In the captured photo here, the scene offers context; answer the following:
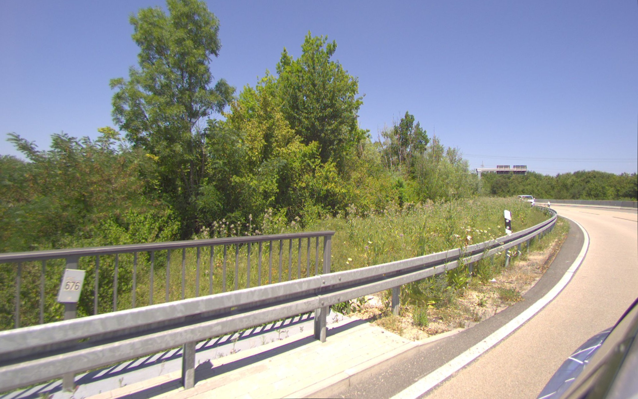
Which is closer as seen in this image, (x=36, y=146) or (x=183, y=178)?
(x=36, y=146)

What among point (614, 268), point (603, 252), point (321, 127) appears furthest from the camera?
point (321, 127)

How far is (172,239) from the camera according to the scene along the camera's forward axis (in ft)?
32.4

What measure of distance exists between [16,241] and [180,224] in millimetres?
4376

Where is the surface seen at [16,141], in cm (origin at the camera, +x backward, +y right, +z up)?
(-803, -726, 127)

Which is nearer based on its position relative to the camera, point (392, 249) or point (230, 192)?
point (392, 249)

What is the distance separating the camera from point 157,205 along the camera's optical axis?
1006cm

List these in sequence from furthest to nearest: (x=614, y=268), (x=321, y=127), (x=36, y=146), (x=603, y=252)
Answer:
1. (x=321, y=127)
2. (x=603, y=252)
3. (x=36, y=146)
4. (x=614, y=268)

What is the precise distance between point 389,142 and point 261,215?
4488 centimetres

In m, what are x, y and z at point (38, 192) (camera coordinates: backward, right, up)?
(-8.20, -6.87, 0.08)

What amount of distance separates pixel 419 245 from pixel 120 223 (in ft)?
25.0

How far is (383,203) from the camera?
64.5 feet

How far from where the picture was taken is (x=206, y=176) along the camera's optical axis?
11.5 meters

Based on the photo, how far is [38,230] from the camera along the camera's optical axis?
25.5 ft

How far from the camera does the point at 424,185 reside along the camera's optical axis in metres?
30.9

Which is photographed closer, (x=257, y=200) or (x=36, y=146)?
(x=36, y=146)

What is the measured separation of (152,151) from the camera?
9524 millimetres

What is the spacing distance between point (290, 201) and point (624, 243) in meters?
12.5

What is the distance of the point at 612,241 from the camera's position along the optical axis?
482 inches

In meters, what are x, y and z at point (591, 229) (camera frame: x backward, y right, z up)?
(-17.15, 14.38, -1.68)

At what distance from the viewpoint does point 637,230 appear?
1643 cm

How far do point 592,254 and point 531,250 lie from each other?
1.46m

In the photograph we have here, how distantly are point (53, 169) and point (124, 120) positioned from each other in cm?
223
